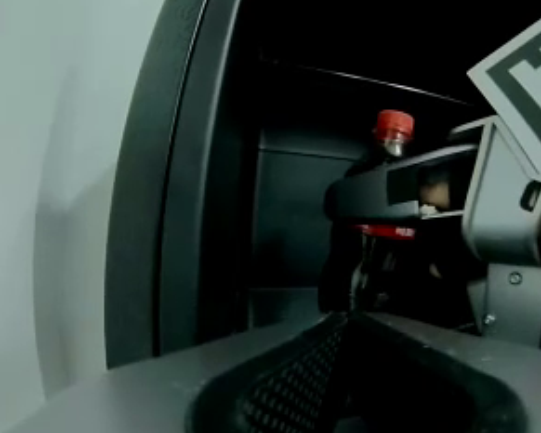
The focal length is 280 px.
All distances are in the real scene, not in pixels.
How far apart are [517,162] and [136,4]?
631 millimetres

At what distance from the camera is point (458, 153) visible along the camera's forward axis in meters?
0.12

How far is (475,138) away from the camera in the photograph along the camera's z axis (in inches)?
4.51

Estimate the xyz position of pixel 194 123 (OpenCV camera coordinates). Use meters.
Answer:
(-0.030, -0.034, 0.104)

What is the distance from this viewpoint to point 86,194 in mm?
422

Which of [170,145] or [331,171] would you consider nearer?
[170,145]

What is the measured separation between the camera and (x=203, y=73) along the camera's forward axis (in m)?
0.10

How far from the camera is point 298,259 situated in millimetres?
399

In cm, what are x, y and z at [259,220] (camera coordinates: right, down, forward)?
(-1.6, 0.5, 39.8)

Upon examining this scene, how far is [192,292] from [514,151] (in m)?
0.14

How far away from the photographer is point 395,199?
14.5 cm

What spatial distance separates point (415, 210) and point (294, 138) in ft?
0.97

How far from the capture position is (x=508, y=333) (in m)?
0.10

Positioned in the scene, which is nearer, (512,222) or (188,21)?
(512,222)

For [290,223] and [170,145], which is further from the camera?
[290,223]

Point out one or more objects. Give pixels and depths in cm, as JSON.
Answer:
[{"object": "bottle cap", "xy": [393, 127], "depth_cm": 18.6}]

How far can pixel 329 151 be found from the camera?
16.06 inches

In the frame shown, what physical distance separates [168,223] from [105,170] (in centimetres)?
40.2
